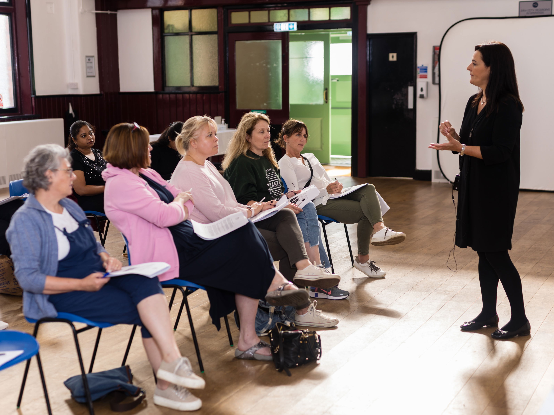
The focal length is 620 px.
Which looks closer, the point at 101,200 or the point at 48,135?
the point at 101,200

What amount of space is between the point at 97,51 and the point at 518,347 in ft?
29.7

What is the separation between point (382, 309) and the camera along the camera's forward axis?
3890mm

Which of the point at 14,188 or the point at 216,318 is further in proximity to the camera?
the point at 14,188

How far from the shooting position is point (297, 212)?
3.91m

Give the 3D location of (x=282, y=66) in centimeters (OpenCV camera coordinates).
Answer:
(9, -227, 1004)

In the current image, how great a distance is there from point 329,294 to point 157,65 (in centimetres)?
761

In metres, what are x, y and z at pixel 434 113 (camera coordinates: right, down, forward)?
(2.31, -1.39, 9.18)

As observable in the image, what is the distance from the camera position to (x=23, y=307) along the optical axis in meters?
2.43

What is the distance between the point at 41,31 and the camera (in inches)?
374

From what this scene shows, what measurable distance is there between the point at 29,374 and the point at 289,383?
4.08ft

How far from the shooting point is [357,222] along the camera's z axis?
4.65 metres

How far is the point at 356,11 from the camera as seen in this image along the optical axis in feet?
30.7

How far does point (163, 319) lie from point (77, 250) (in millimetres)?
449

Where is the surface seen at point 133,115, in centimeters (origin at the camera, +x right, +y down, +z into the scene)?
(-254, -163, 1107)

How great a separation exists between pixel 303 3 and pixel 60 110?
165 inches

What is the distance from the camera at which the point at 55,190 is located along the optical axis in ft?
8.11

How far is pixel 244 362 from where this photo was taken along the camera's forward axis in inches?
122

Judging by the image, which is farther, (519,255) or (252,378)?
(519,255)

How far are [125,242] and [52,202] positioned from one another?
18.9 inches

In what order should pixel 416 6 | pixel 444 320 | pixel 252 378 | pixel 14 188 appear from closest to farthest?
pixel 252 378
pixel 444 320
pixel 14 188
pixel 416 6

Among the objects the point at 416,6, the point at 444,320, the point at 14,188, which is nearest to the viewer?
the point at 444,320

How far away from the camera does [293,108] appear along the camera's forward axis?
11.3 metres
